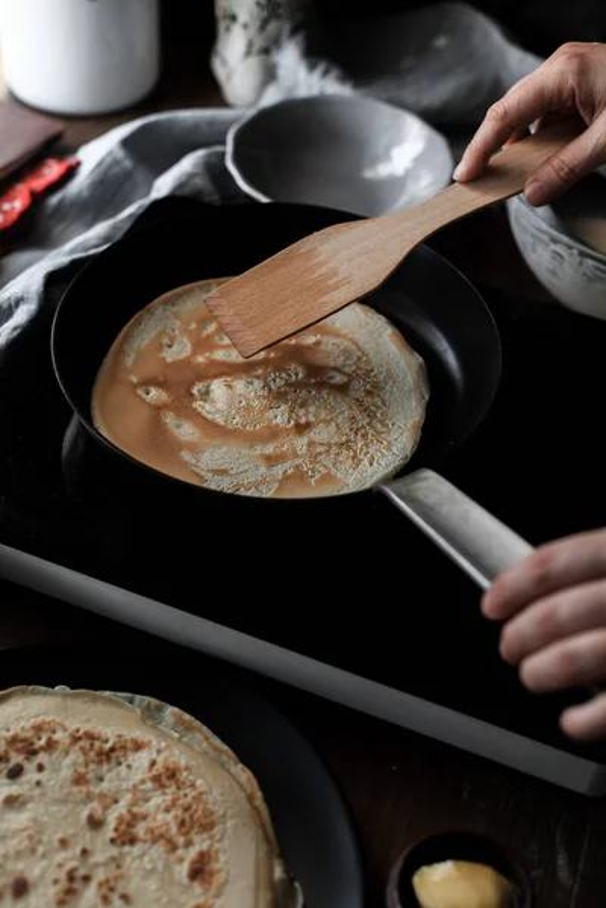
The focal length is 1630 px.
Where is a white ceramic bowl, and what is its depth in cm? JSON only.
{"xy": [338, 155], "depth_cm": 114.2}
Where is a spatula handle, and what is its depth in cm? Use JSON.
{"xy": [487, 183], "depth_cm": 92.9}
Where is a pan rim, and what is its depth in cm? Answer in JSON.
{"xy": [287, 209], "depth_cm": 97.6}
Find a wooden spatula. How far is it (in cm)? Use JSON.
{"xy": [361, 251], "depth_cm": 90.2}
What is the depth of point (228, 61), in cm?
122.3
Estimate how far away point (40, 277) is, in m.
0.954
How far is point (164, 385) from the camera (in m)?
0.902
